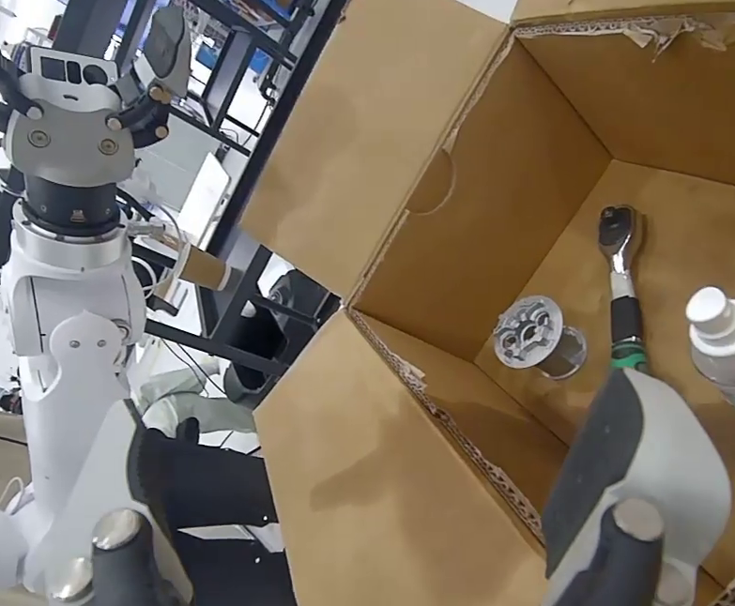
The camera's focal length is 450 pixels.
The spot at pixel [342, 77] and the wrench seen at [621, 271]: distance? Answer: approximately 26.3 cm
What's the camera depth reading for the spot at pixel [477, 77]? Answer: approximately 34.1 cm
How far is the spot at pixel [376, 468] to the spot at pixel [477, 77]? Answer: approximately 28.5 cm
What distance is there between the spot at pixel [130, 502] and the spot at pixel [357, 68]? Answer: approximately 35.5 cm
